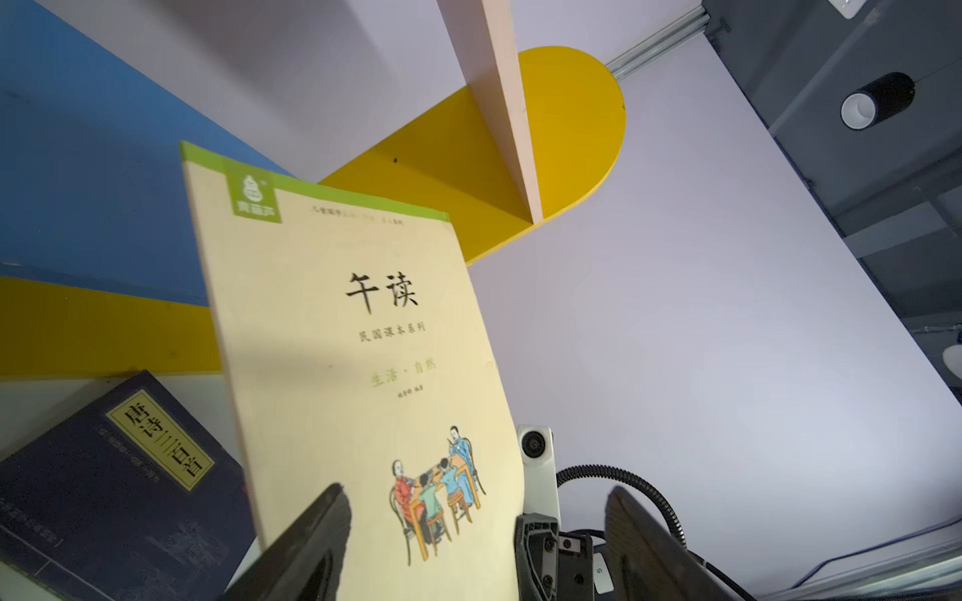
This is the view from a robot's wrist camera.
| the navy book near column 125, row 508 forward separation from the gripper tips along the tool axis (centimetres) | 11.0 |
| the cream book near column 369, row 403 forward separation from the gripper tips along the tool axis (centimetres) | 5.9 |
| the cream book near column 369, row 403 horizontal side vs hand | left |
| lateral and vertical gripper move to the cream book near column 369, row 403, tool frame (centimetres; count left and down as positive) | [+5.1, +2.1] |
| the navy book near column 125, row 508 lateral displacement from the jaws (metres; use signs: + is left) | +0.281 |
